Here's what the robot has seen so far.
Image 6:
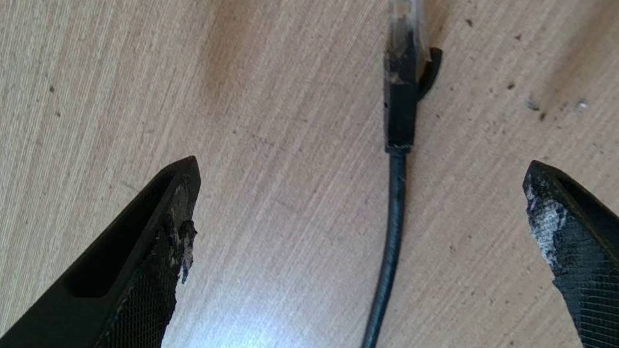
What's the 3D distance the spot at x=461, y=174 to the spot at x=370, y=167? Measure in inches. 1.1 inches.
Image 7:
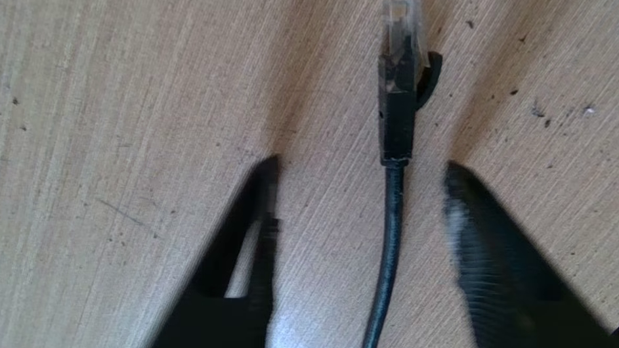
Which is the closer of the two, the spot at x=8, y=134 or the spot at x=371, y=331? The spot at x=8, y=134.
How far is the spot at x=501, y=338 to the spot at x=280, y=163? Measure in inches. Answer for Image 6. 4.3 inches.
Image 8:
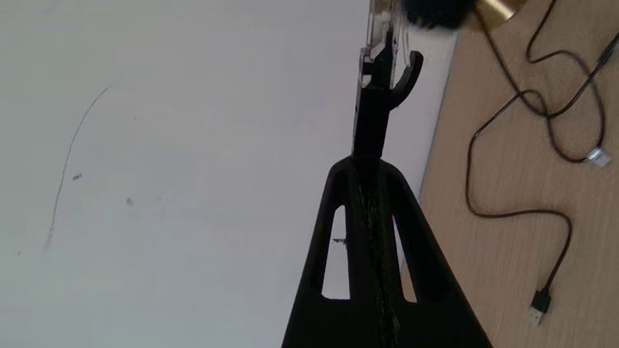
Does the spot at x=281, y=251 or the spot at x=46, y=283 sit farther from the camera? The spot at x=281, y=251.
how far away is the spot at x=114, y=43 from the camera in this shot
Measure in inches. 15.6 inches.
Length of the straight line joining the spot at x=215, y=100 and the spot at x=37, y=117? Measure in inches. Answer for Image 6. 2.2 inches.
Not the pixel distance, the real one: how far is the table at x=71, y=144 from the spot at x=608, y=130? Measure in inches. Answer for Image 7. 6.0 inches.
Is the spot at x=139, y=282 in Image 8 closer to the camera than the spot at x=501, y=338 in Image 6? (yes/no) No.
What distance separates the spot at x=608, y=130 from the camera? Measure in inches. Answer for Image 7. 4.7 inches.
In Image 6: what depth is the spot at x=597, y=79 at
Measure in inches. 4.8 inches.
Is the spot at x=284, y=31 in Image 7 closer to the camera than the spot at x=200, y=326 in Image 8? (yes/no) Yes.
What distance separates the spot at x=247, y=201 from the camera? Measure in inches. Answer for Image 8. 17.6 inches.
